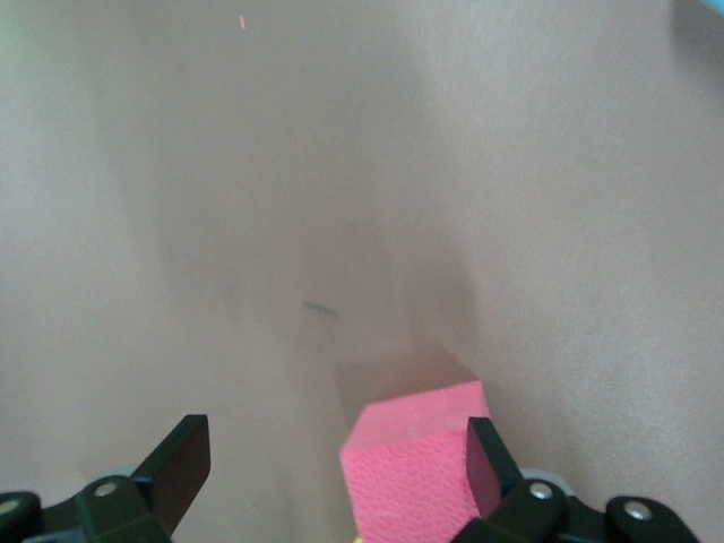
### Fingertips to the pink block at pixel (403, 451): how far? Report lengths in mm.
That's about 25 millimeters.

